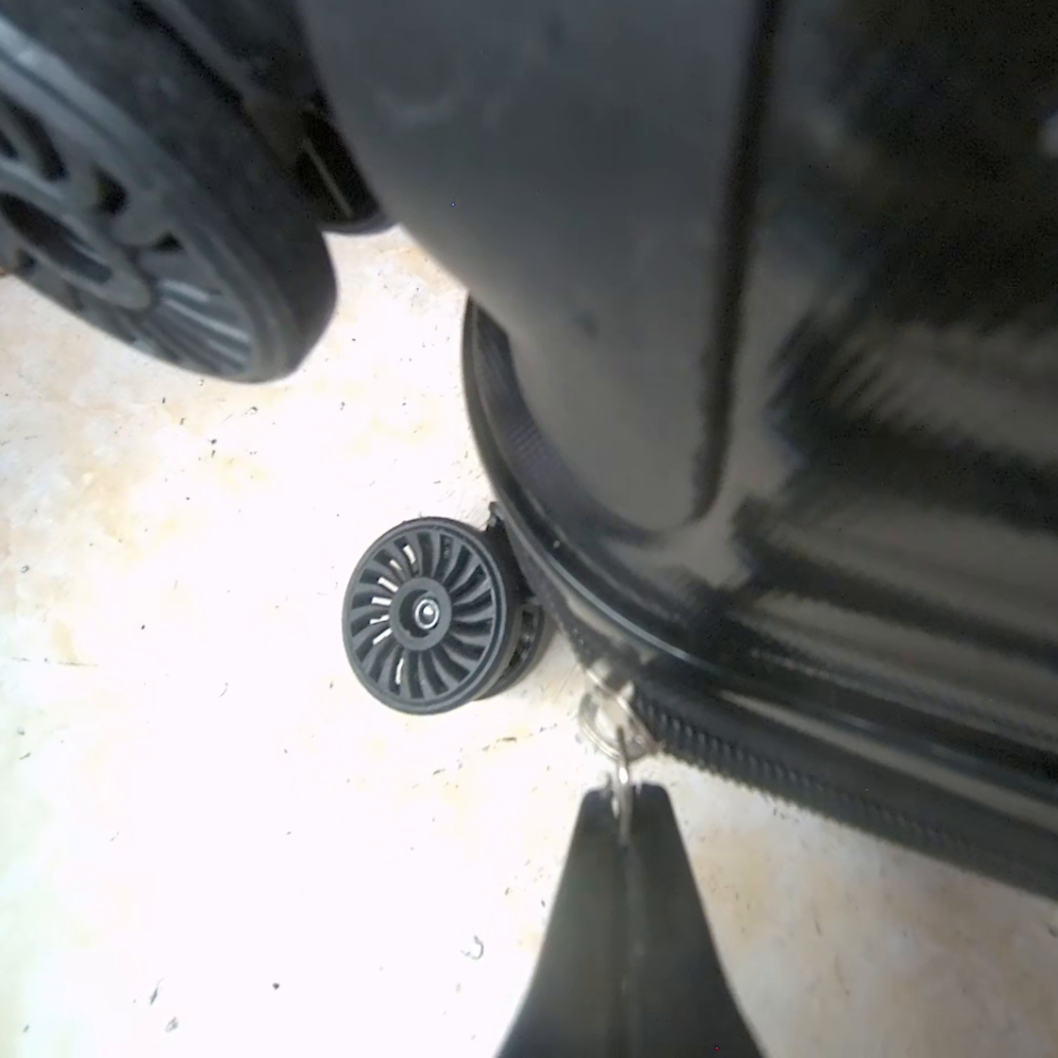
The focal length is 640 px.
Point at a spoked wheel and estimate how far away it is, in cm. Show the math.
Pixel: (446, 623)
Endpoints: (389, 530), (479, 698)
Size in the image = sqrt((479 - 389)^2 + (698 - 530)^2) = 191 px
Physical size: about 5.5 cm
Depth = focal length * physical size / size in the image = 640 * 5.5 / 191 = 18.4 cm
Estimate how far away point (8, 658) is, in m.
0.235
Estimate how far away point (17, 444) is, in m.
0.279
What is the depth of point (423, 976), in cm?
18.3
